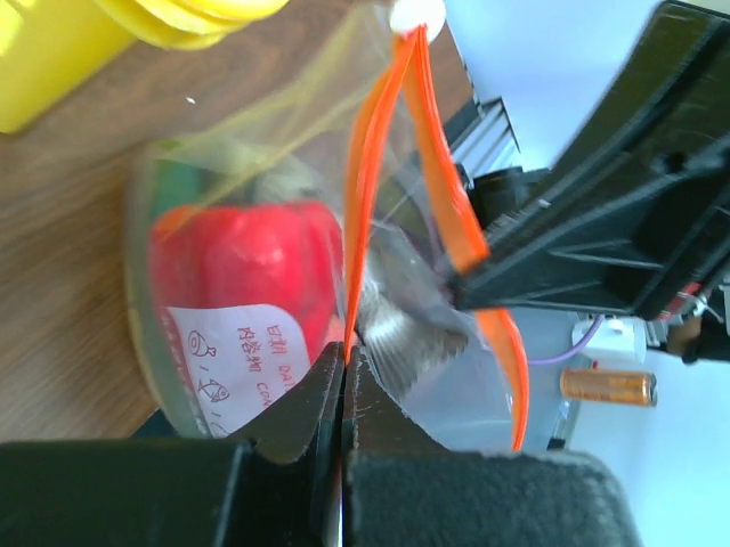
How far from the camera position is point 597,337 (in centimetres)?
81.5

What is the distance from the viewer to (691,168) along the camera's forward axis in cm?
13.7

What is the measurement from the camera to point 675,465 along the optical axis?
7.128 feet

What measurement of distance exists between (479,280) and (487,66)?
0.650 meters

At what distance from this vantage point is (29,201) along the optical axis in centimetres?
25.9

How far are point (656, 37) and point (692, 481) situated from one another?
262.5 centimetres

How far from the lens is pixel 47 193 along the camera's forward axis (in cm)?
26.6

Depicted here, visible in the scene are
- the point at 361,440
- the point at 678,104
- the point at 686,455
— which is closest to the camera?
the point at 361,440

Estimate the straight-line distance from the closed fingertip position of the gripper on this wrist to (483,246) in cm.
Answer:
6.0

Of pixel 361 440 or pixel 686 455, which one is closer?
pixel 361 440

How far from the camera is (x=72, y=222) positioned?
0.901 ft

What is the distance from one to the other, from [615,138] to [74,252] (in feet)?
0.976

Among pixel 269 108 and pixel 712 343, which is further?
pixel 712 343

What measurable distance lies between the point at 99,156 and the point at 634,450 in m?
2.753

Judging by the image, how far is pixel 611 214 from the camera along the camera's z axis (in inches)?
5.90

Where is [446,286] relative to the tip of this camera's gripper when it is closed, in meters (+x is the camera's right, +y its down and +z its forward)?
(0.035, -0.021, 0.014)

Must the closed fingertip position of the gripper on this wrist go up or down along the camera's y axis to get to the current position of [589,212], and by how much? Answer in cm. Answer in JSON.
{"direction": "up", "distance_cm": 4.6}

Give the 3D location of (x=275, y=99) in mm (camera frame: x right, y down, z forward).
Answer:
(-86, -158, 395)

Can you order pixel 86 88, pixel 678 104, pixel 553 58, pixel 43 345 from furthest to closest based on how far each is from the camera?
pixel 553 58, pixel 86 88, pixel 43 345, pixel 678 104

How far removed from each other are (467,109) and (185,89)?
1.453 feet

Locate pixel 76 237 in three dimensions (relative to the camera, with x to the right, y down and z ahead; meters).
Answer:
(-0.185, -0.025, 0.276)

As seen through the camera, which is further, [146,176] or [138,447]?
[146,176]

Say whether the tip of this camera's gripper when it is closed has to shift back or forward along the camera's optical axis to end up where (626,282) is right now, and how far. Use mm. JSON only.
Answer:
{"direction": "forward", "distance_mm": 27}

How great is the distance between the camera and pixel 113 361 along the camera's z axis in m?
0.286

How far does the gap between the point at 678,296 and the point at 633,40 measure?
564 millimetres

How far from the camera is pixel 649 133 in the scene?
5.75 inches

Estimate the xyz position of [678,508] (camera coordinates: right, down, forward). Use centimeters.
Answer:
(140.7, 106.7, 202.4)
